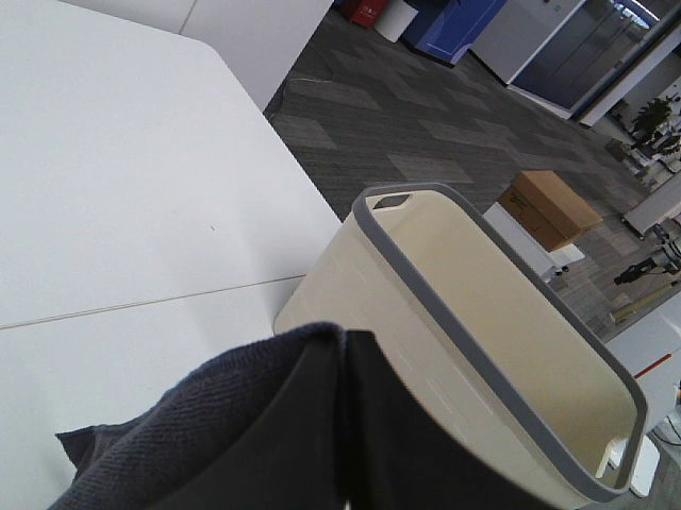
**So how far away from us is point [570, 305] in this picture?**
319.3 cm.

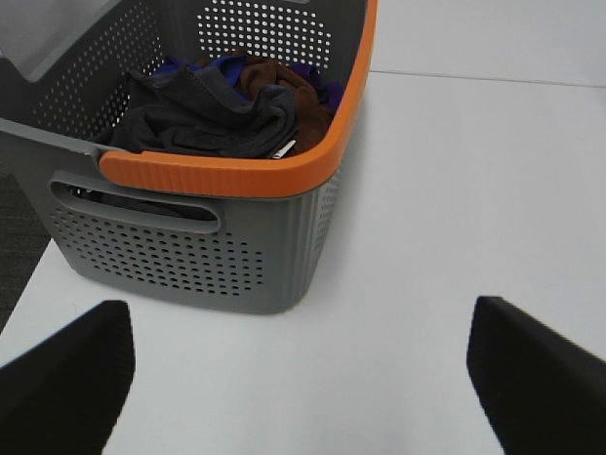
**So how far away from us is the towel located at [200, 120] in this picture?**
45.3 cm.

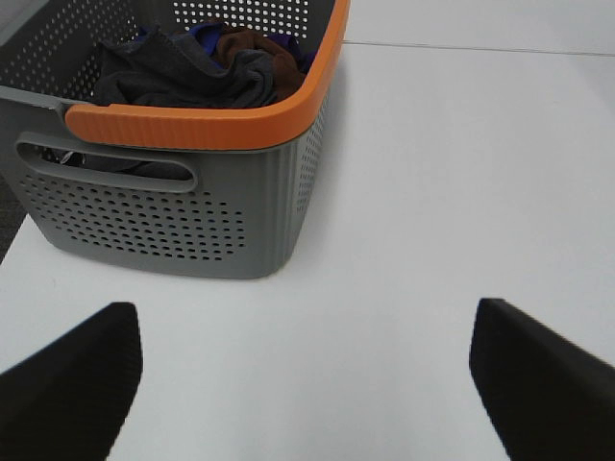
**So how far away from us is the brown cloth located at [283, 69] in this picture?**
48.6 cm.

